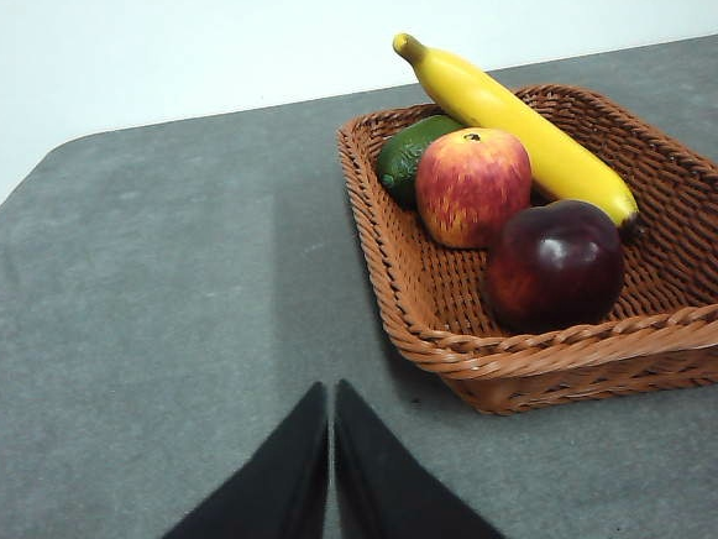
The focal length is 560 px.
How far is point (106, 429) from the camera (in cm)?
28.3
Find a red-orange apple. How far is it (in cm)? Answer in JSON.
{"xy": [471, 187], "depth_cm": 31.9}
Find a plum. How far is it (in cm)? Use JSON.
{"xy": [554, 266], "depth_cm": 25.1}
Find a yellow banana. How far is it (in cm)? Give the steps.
Location: (520, 127)
Opposite edges: (393, 40), (629, 220)
Apparent span = sqrt((629 - 393)**2 + (220 - 40)**2) = 297 px
Real span ~ 18.9 cm
Distance = focal length * real span / apparent span = 560 * 18.9 / 297 = 35.6 cm
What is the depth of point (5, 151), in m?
0.699
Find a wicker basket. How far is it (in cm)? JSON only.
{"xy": [508, 361], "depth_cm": 20.7}
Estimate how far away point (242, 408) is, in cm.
28.3
